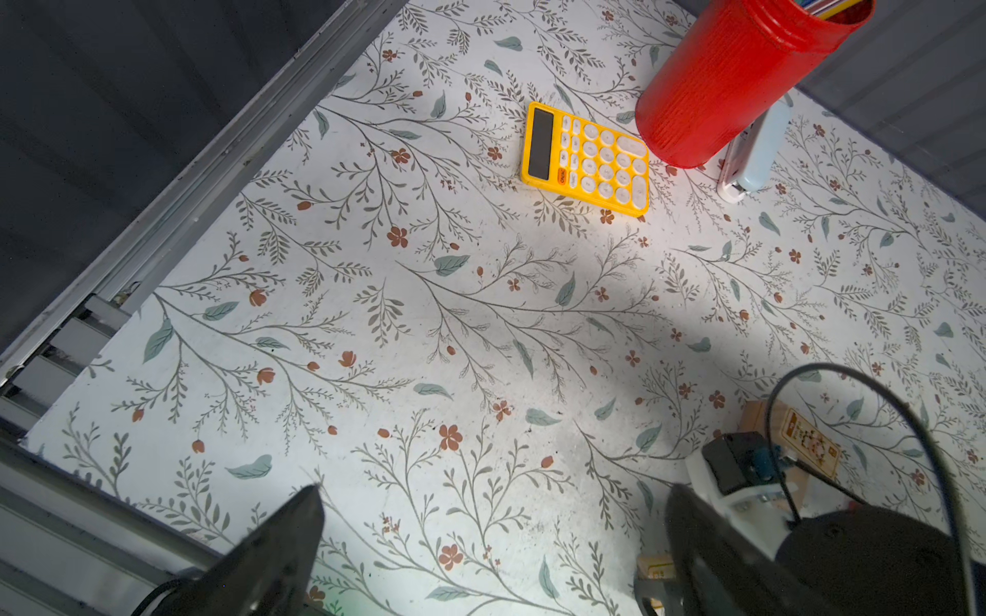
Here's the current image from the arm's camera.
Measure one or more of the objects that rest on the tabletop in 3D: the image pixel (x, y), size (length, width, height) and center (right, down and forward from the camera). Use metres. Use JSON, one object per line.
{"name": "yellow calculator", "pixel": [565, 154], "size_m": [0.136, 0.083, 0.017], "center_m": [0.095, -0.136, 0.353]}

